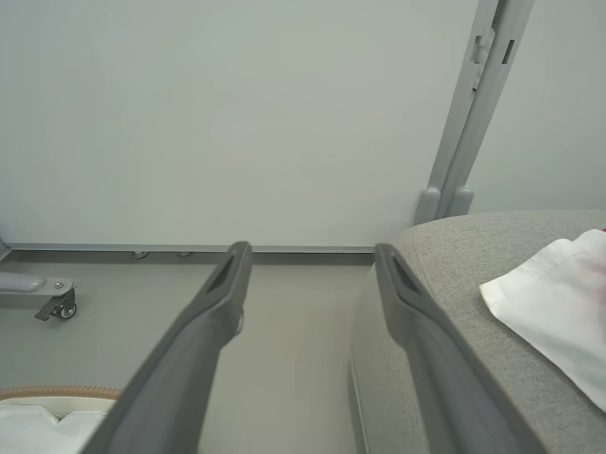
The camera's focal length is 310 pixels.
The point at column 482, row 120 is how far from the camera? around 54 cm
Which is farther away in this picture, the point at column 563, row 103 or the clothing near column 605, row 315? the point at column 563, row 103
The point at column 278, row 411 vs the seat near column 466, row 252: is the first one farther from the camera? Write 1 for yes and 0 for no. 1
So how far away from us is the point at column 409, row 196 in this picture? around 63 cm
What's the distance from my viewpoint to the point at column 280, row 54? around 47 cm
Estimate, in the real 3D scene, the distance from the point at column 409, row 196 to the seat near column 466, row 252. around 35 cm
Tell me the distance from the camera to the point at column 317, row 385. around 53 cm
